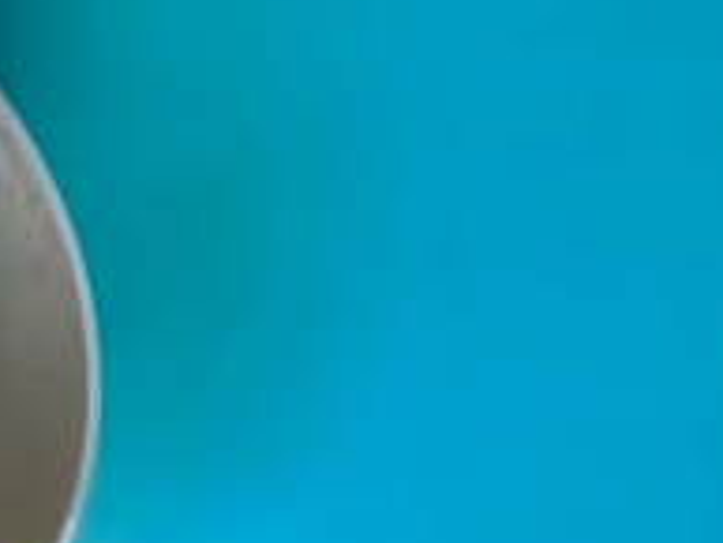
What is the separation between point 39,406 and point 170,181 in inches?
1.72

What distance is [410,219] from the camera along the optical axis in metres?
0.199

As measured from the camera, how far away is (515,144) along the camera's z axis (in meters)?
0.201

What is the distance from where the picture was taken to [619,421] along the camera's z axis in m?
0.224

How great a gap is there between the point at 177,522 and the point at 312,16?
0.085 meters

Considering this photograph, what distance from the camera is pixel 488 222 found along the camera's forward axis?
0.668ft

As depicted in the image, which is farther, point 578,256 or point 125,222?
point 578,256

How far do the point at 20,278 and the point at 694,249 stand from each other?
115 millimetres

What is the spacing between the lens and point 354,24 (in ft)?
0.608

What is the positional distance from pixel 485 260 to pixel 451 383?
2.2 cm

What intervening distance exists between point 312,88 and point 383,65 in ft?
0.037

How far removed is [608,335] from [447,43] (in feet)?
0.193

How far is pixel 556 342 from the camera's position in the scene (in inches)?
8.46

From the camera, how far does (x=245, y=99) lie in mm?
183

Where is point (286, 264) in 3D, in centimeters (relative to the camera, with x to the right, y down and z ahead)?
(-1.2, -0.1, 19.4)

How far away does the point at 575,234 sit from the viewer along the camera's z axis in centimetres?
20.9

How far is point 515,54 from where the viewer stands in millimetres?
196

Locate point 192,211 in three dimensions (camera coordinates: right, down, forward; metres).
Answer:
(-0.026, -0.009, 0.186)

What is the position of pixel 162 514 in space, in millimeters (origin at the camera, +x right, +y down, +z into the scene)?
(-33, 41, 201)
